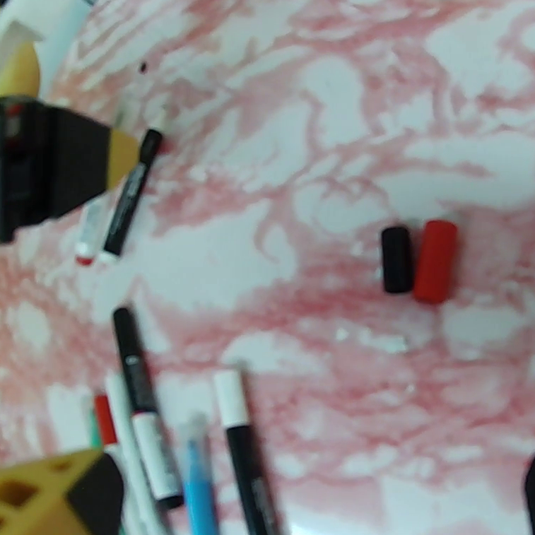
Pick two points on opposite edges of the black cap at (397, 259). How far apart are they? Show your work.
Actual size ≈ 3.3 cm
Endpoints: (395, 225), (399, 293)
Apparent size = √((399 - 395)² + (293 - 225)²) = 68 px
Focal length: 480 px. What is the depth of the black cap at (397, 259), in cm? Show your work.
Distance from the camera = focal length · actual size / apparent size = 480 · 3.3 / 68 = 23.3 cm
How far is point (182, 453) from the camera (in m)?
0.263
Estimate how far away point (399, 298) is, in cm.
23.0
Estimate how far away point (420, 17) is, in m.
0.275
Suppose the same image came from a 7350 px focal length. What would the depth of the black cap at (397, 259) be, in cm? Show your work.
Distance from the camera = focal length · actual size / apparent size = 7350 · 3.3 / 68 = 356.7 cm
